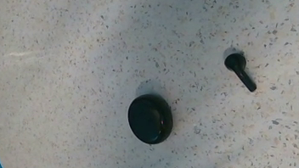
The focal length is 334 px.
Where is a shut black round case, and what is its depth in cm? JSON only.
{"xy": [150, 118], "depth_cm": 31.2}
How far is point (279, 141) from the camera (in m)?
0.251
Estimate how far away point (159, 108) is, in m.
0.308
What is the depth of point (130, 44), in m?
0.332
